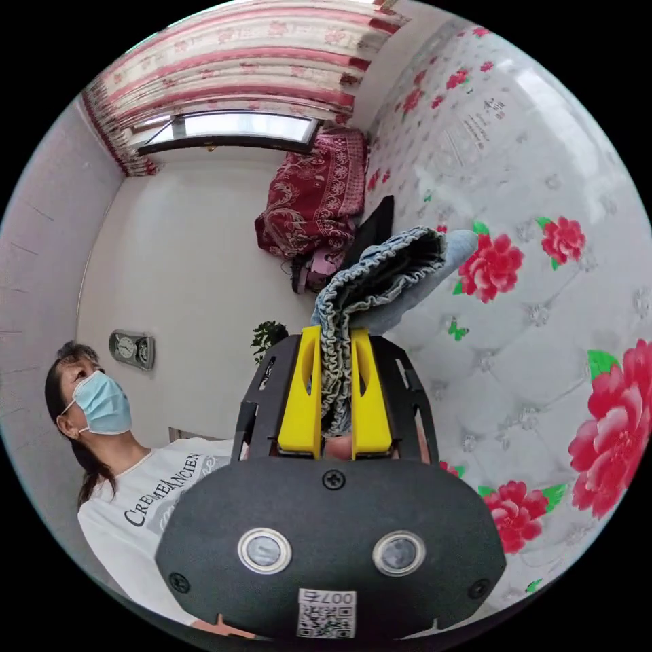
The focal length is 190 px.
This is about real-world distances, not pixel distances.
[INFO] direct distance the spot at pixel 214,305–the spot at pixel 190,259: 0.5 m
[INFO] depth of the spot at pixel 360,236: 0.8 m
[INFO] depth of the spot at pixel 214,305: 1.4 m
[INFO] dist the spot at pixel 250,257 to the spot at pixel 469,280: 1.6 m
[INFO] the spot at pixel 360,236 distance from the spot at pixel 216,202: 1.5 m
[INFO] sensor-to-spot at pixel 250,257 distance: 1.5 m
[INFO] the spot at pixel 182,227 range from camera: 1.3 m
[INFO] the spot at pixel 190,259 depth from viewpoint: 1.3 m
